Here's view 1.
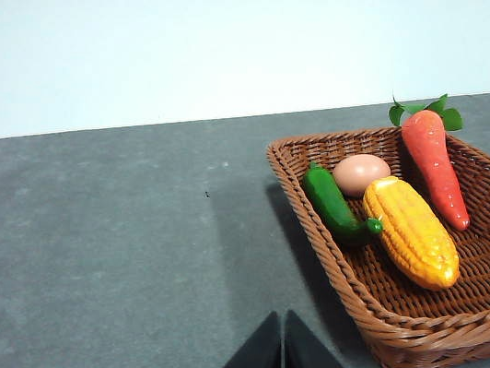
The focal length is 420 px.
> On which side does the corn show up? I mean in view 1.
right
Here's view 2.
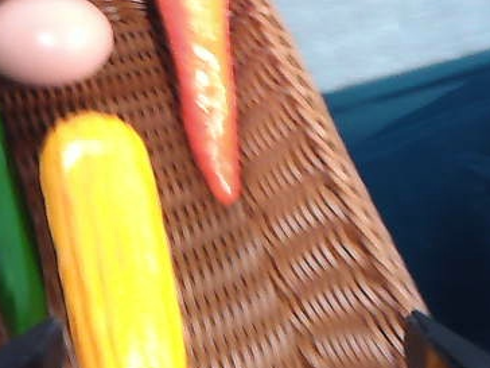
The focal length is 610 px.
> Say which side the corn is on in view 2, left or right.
left
